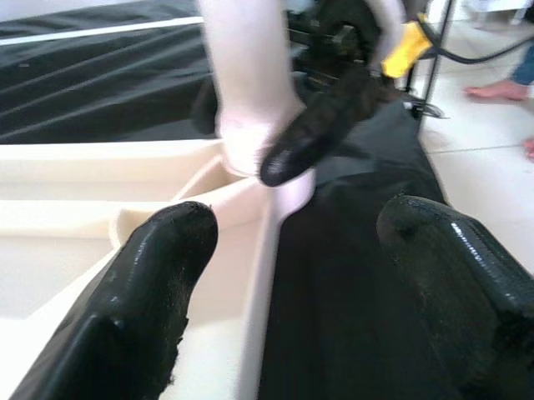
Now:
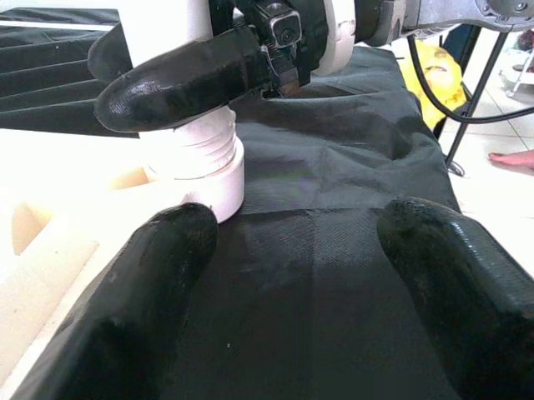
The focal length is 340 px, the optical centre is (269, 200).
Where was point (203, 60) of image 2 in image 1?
moved
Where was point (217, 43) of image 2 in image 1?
moved
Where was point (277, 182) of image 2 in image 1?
hidden
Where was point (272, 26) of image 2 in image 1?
moved
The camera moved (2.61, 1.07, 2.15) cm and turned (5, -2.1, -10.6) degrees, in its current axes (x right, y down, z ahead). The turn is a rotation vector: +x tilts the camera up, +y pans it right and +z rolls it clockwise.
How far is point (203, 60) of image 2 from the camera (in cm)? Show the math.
Match in image 1: it moved, so can't triangulate
Estimated depth: about 11.6 cm
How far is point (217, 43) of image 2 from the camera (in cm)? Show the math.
Match in image 1: it moved, so can't triangulate
Estimated depth: about 12.0 cm
